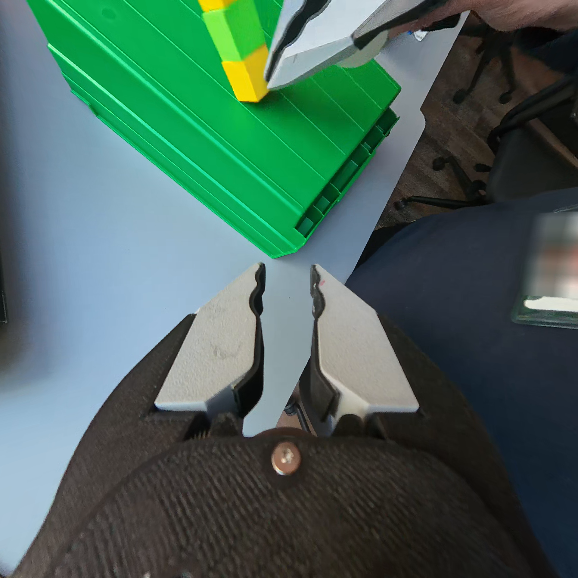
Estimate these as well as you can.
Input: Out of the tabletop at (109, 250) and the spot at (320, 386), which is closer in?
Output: The spot at (320, 386).
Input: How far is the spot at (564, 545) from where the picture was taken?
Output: 11.0 cm.
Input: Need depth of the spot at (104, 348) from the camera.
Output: 24.5 cm.
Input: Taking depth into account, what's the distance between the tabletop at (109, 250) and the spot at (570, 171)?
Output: 163.3 cm.
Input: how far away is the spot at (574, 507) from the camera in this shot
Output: 11.1 cm.
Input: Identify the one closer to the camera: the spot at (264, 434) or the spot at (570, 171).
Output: The spot at (264, 434).
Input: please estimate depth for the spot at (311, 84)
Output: 22.0 cm.
